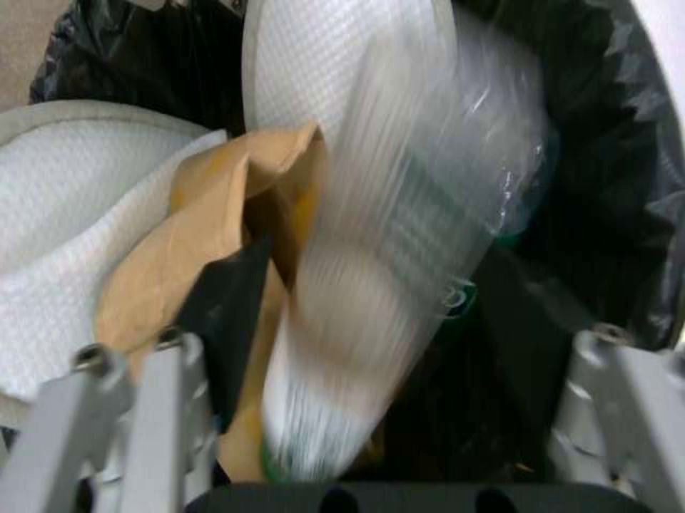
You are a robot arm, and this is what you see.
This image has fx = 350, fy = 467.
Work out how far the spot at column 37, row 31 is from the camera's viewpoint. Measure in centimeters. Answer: 54cm
